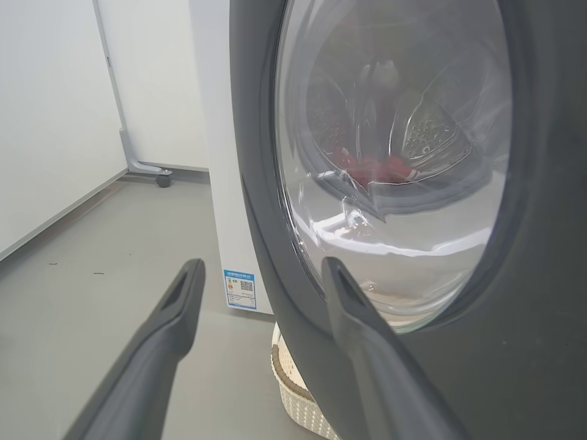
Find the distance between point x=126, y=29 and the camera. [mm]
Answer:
around 808 millimetres
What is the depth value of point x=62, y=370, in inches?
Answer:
around 18.9 inches
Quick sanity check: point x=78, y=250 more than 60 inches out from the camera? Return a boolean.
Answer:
false
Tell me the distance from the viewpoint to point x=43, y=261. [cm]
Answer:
around 70.6 centimetres
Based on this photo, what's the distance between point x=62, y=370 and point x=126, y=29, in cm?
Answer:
around 91.0 centimetres
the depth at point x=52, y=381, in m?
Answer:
around 0.461 metres
